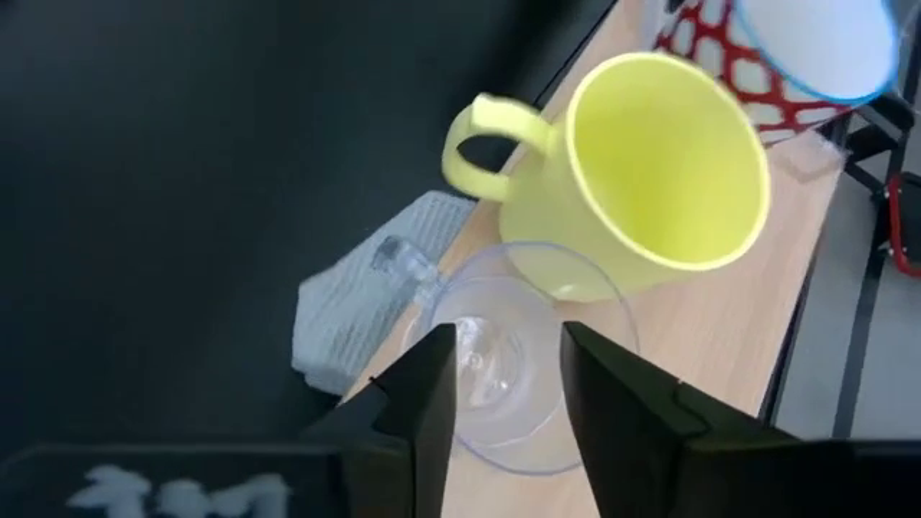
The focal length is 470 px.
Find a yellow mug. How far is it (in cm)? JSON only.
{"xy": [641, 189], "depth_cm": 22.1}
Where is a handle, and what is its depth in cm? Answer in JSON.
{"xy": [494, 115], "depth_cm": 16.5}
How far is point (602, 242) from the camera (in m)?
0.158
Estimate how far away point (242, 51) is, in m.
0.375
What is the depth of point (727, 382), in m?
0.257
